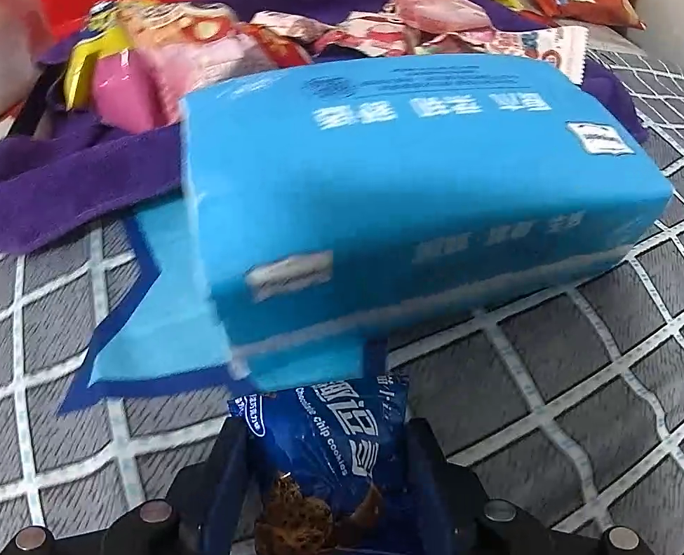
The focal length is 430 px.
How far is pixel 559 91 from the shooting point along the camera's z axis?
13.4cm

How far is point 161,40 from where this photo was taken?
16.3 centimetres

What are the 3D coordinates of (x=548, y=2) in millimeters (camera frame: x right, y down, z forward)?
(233, -317, 373)

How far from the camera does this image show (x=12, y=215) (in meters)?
0.14

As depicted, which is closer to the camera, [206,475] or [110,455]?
[206,475]

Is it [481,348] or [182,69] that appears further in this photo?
[182,69]

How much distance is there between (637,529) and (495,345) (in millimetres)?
82

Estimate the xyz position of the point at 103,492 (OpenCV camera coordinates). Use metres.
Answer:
(-0.073, 0.064, 0.104)

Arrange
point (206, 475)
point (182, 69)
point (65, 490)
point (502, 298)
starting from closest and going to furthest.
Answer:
point (206, 475), point (65, 490), point (502, 298), point (182, 69)

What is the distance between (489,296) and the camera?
0.451 feet

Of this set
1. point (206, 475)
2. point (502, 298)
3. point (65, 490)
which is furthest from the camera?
point (502, 298)

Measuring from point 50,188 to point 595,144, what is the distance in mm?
198

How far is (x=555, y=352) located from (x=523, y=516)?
0.08 m

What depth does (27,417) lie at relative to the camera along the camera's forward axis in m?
0.12

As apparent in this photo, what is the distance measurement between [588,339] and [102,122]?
0.839ft

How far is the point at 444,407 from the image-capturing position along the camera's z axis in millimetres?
126

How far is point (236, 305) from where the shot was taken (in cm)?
9.5

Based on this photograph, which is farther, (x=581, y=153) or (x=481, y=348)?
(x=481, y=348)

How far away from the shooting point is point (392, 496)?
98mm

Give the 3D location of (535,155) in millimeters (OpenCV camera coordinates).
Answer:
(55, -36, 112)

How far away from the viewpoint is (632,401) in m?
0.12

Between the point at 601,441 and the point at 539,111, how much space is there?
110mm
